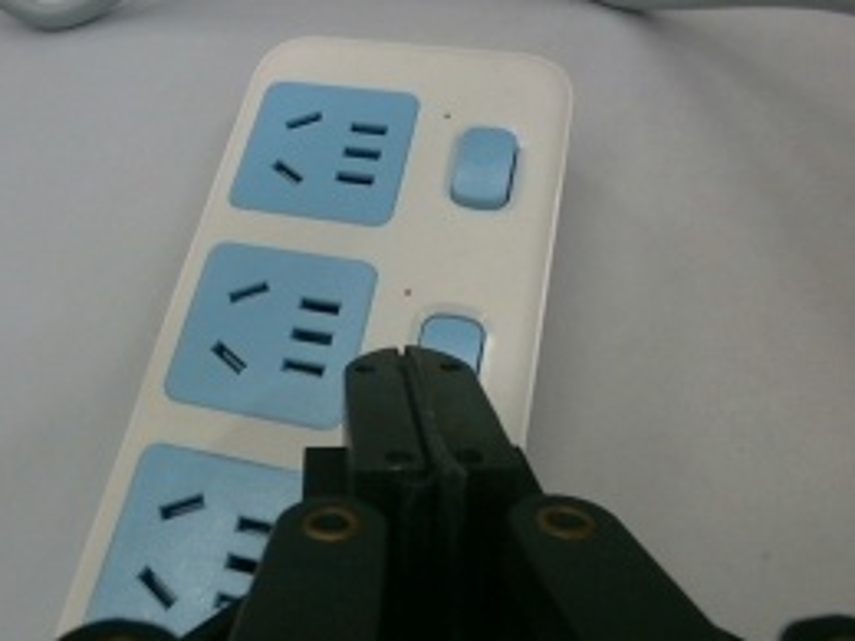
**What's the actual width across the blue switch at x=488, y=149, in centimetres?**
1.2 centimetres.

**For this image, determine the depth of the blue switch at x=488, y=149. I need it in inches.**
5.7 inches.

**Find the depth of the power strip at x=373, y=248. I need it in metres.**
0.140 metres.

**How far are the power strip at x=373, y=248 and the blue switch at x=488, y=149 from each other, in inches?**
1.2 inches.

